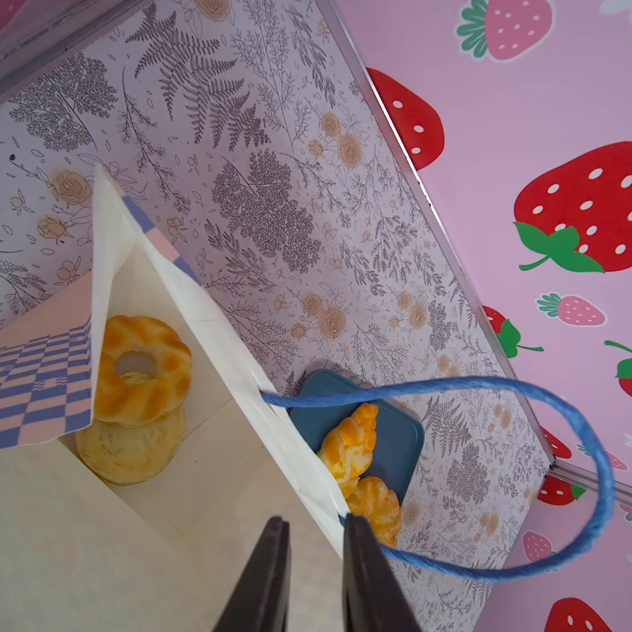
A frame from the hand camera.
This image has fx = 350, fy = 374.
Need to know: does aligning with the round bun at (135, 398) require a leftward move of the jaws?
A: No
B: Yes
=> B: Yes
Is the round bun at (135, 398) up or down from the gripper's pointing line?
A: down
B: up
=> A: down
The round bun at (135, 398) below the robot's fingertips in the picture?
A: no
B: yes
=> A: no
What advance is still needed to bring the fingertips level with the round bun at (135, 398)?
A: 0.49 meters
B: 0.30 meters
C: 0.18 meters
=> C: 0.18 meters
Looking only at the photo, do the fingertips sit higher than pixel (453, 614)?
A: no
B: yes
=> B: yes
